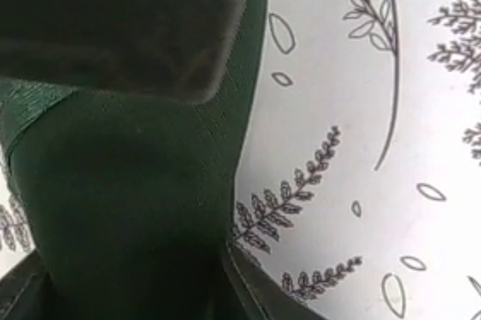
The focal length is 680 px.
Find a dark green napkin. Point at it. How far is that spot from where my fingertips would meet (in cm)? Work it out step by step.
Where the fingertips would meet: at (138, 260), depth: about 14.9 cm
Dark green napkin: at (122, 182), depth: about 12.4 cm
Forward = object depth - fingertip depth = 12.4 - 14.9 = -2.5 cm
Right of the fingertips: about -0.3 cm
Down from the fingertips: about -1.8 cm
Distance = sqrt(forward^2 + right^2 + down^2) = sqrt((-2.5)^2 + (-0.3)^2 + (-1.8)^2) = 3.1 cm
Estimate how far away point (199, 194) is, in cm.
13.1
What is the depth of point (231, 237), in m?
0.15
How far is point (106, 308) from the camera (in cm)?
13.1
